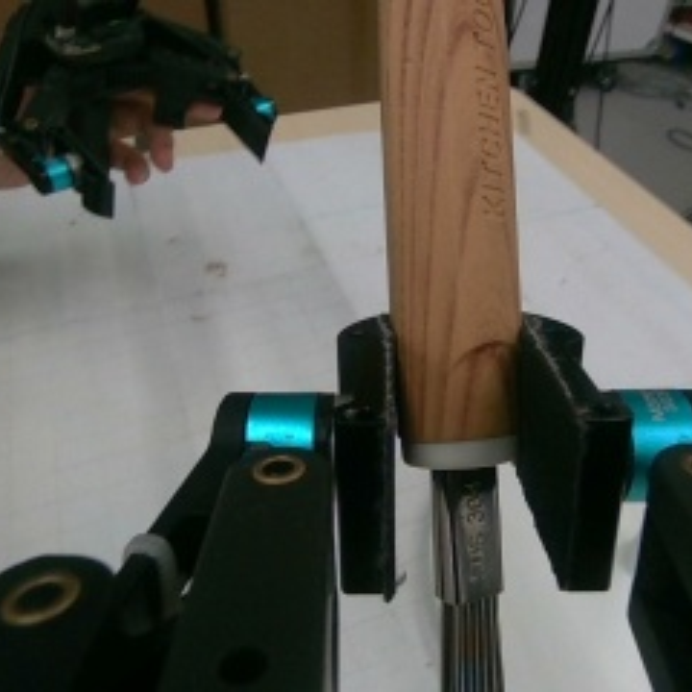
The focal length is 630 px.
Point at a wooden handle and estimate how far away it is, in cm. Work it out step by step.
Position in the image: (445, 122)
Edges: (387, 231), (513, 225)
Span in pixels = √((513 − 387)² + (231 − 225)²) = 126 px
Real span ≈ 2.1 cm
Depth = focal length × real span / span in pixels = 630 × 2.1 / 126 = 10.5 cm
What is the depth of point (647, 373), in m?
0.41
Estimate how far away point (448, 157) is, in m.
0.10
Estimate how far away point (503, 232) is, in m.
0.10
